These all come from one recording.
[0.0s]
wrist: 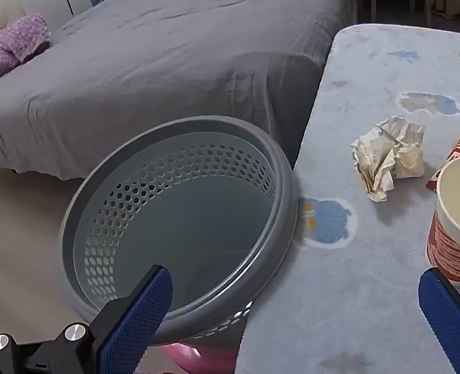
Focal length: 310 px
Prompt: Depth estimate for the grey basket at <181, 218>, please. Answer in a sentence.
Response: Relative to the camera, the grey basket at <181, 218> sits at a depth of 45.7 centimetres.

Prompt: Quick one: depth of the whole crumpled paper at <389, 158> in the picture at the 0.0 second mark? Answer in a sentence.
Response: The camera is separated from the whole crumpled paper at <389, 158> in the picture at the 0.0 second mark by 23.6 centimetres.

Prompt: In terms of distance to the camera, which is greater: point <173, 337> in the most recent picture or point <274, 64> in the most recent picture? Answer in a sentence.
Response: Out of point <173, 337> in the most recent picture and point <274, 64> in the most recent picture, the one further from the camera is point <274, 64> in the most recent picture.

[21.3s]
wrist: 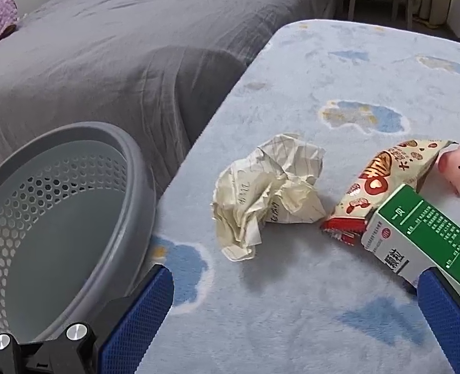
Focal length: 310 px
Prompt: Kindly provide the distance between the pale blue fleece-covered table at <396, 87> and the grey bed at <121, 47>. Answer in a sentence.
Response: Measured point to point, the pale blue fleece-covered table at <396, 87> and the grey bed at <121, 47> are 39.6 centimetres apart.

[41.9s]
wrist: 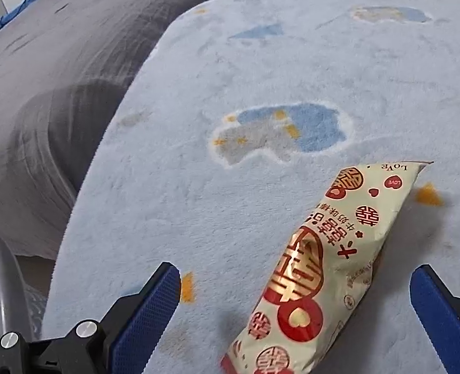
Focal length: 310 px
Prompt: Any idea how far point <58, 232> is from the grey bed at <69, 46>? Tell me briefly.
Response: Straight-line distance, point <58, 232> to the grey bed at <69, 46>: 24.0 centimetres.

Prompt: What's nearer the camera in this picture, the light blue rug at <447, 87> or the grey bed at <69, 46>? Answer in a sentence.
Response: In the depth comparison of the light blue rug at <447, 87> and the grey bed at <69, 46>, the closer one is the light blue rug.

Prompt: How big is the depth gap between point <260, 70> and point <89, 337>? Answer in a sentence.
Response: Point <260, 70> is more remote from the camera than point <89, 337> by 16.5 centimetres.

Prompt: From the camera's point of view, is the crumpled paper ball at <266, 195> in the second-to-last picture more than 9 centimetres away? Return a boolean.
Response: true

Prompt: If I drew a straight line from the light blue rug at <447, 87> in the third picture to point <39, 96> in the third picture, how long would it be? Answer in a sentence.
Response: The light blue rug at <447, 87> in the third picture and point <39, 96> in the third picture are 38.5 centimetres apart.

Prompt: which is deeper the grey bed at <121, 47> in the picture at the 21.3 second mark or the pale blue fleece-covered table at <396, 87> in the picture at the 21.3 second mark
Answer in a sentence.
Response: Comparing the pale blue fleece-covered table at <396, 87> in the picture at the 21.3 second mark and the grey bed at <121, 47> in the picture at the 21.3 second mark, the more distant object is the grey bed.

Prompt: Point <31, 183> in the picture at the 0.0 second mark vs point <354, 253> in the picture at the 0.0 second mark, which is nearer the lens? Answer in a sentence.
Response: Point <31, 183> in the picture at the 0.0 second mark and point <354, 253> in the picture at the 0.0 second mark differ in depth, and the closer of them is point <354, 253> in the picture at the 0.0 second mark.

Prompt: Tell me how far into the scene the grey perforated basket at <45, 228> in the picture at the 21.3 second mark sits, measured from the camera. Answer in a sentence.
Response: The distance from the camera to the grey perforated basket at <45, 228> in the picture at the 21.3 second mark is 36.1 centimetres.

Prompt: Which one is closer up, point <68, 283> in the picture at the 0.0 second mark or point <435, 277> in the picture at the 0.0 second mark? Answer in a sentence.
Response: Of point <68, 283> in the picture at the 0.0 second mark and point <435, 277> in the picture at the 0.0 second mark, the lower depth value goes to point <435, 277> in the picture at the 0.0 second mark.

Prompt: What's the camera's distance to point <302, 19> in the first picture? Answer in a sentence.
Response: The distance from the camera to point <302, 19> in the first picture is 50.8 centimetres.

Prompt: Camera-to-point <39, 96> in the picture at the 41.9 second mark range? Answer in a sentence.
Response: Looking through the camera, point <39, 96> in the picture at the 41.9 second mark is about 28.2 centimetres away.

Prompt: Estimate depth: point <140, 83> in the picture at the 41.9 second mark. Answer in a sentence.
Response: The picture puts point <140, 83> in the picture at the 41.9 second mark at a depth of 27.7 centimetres.

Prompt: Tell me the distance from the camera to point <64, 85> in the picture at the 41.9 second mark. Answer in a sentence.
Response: The camera sees point <64, 85> in the picture at the 41.9 second mark at a depth of 28.0 centimetres.

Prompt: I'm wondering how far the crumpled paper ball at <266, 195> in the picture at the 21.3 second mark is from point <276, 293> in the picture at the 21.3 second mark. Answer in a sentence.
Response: Taking depth into account, point <276, 293> in the picture at the 21.3 second mark and the crumpled paper ball at <266, 195> in the picture at the 21.3 second mark are 6.0 centimetres apart.

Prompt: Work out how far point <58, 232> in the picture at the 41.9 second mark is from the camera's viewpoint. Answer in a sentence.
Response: From the lens, point <58, 232> in the picture at the 41.9 second mark is about 37.6 centimetres away.

